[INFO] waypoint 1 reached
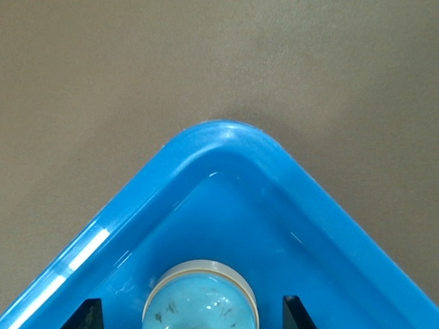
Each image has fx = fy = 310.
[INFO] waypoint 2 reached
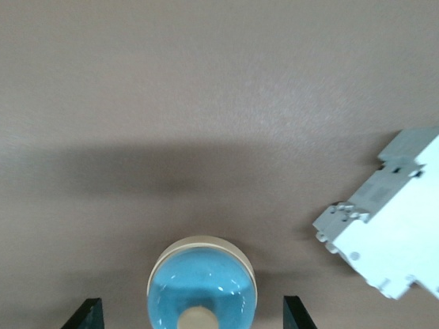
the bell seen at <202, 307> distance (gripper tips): 2.0 centimetres
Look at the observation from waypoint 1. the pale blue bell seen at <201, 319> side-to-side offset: right: 0.5 centimetres
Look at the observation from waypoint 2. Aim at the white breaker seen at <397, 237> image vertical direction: up
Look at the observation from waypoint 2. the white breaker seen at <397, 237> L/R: right
